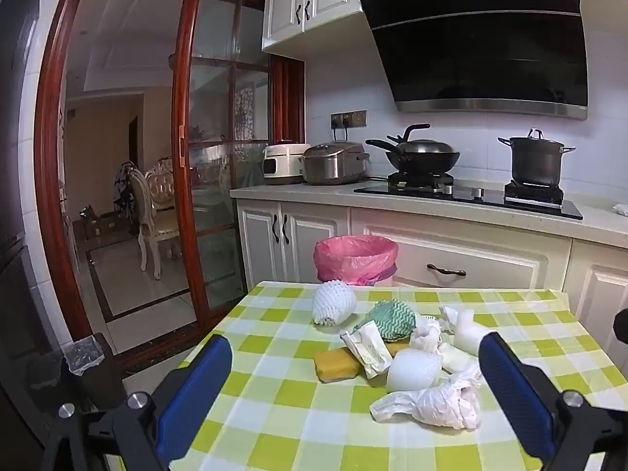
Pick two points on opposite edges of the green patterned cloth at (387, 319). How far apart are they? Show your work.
True size: about 6.6 cm
Edge pixels: (381, 335), (396, 300)
Apparent size = sqrt((396 - 381)^2 + (335 - 300)^2) = 38 px
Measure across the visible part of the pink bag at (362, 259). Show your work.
True size: about 23.3 cm
Edge pixels: (313, 257), (395, 261)
Apparent size = sqrt((395 - 313)^2 + (261 - 257)^2) = 82 px
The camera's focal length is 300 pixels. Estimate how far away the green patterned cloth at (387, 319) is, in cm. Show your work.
Distance = focal length * true size / apparent size = 300 * 6.6 / 38 = 52.1 cm
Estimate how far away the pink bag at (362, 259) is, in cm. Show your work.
Distance = focal length * true size / apparent size = 300 * 23.3 / 82 = 85.2 cm
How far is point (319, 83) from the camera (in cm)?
167.3
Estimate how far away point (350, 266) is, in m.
0.80
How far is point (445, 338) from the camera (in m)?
0.54
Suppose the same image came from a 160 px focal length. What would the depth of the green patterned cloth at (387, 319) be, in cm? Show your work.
Distance = focal length * true size / apparent size = 160 * 6.6 / 38 = 27.8 cm
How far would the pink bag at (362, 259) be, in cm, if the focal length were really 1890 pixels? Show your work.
Distance = focal length * true size / apparent size = 1890 * 23.3 / 82 = 537.0 cm
